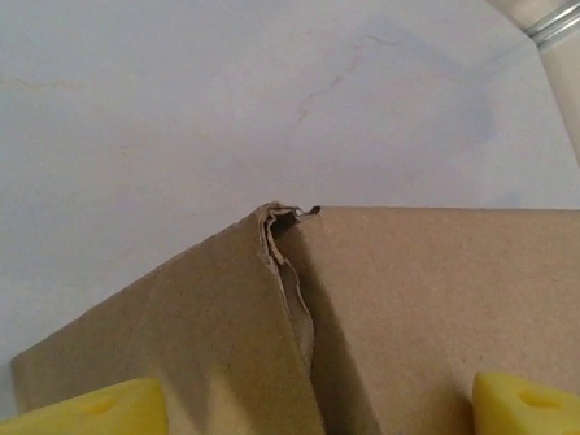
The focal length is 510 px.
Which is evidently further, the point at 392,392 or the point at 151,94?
the point at 151,94

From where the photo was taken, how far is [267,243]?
91 millimetres

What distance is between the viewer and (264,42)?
0.353 m

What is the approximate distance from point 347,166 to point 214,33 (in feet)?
0.411

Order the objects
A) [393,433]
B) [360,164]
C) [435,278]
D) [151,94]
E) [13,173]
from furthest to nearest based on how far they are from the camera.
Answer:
[360,164]
[151,94]
[13,173]
[435,278]
[393,433]

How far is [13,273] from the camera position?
199 mm

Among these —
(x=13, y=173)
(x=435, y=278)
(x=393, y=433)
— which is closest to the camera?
(x=393, y=433)

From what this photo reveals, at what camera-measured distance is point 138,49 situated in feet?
0.915

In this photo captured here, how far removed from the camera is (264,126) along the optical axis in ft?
1.053

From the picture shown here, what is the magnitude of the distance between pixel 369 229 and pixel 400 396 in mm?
32

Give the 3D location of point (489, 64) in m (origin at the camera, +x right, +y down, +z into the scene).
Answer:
(0.250, -0.191, 0.626)

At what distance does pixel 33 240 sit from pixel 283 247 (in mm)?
155

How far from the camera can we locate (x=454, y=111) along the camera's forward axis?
51.0 cm

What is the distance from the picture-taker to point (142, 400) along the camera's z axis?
85 mm

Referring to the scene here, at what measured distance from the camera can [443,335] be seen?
3.99 inches

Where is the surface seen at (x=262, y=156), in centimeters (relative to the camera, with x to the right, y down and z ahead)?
(-1.6, -3.7, 31.0)

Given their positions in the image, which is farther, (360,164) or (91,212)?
(360,164)

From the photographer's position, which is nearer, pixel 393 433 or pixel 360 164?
pixel 393 433

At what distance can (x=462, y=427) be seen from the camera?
0.093m

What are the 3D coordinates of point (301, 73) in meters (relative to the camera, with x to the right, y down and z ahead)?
(0.009, -0.104, 0.367)

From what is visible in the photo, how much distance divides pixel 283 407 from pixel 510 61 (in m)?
0.711

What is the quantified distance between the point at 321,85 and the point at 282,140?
7.6 centimetres

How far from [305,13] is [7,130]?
25.5 centimetres
